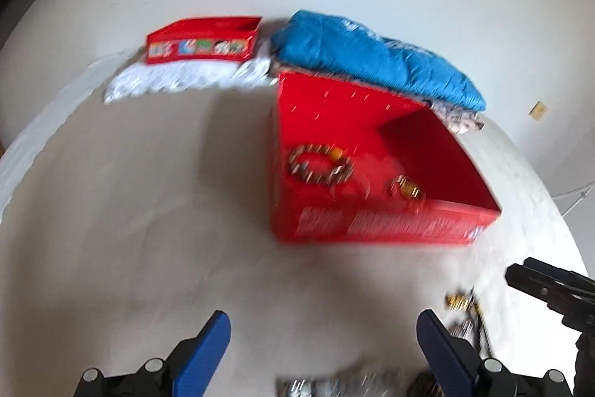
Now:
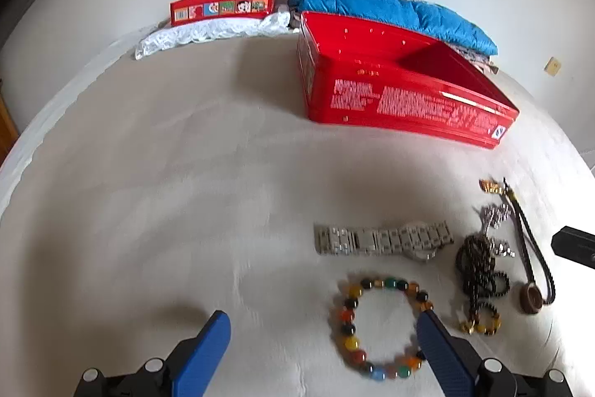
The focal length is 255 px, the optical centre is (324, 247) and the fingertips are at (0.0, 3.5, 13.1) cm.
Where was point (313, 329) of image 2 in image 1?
out of view
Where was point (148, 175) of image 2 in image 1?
[115, 303]
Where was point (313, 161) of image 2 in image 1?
[275, 301]
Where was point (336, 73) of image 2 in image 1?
[302, 204]
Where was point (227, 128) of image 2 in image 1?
[188, 249]
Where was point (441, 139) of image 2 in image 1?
[412, 248]
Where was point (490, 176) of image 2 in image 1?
[458, 286]
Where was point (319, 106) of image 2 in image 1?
[283, 228]
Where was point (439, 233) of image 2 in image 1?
[392, 376]
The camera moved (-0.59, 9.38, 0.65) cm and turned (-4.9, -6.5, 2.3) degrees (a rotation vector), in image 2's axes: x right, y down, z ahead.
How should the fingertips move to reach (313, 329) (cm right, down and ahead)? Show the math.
Match in image 1: out of view, so can't triangulate
Depth by eye ≈ 13.5 cm
Right of the camera ≈ -0.6 cm
Down from the camera ≈ 4.5 cm
Offset = (right, down, depth) - fingertips = (-0.6, 4.5, 13.5) - (0.0, 3.5, 13.1) = (-0.6, 1.0, 0.4) cm
Between the fingers? maybe
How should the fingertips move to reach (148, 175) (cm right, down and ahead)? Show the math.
Match in image 1: (115, 303)
Lens distortion: too large to triangulate
Depth by eye ≈ 16.4 cm
Right of the camera ≈ -14.3 cm
Down from the camera ≈ -5.8 cm
Offset = (right, down, depth) - fingertips = (-14.3, -5.8, 16.4) - (0.0, 3.5, 13.1) = (-14.3, -9.3, 3.3) cm
Between the fingers? no
